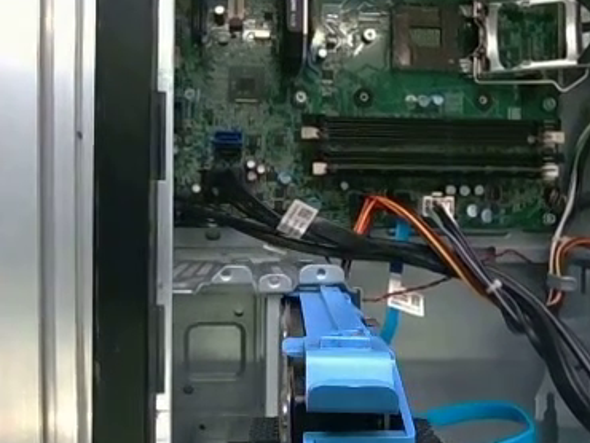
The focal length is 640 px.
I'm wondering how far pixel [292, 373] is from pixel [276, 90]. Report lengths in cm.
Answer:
~27.4cm.
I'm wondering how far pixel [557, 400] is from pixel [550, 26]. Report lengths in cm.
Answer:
~22.5cm.
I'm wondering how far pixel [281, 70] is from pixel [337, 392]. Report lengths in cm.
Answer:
~29.2cm.
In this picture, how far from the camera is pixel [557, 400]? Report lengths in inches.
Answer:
~13.9in.
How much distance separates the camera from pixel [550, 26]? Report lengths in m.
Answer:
~0.389m.
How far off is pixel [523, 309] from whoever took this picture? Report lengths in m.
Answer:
~0.333m.
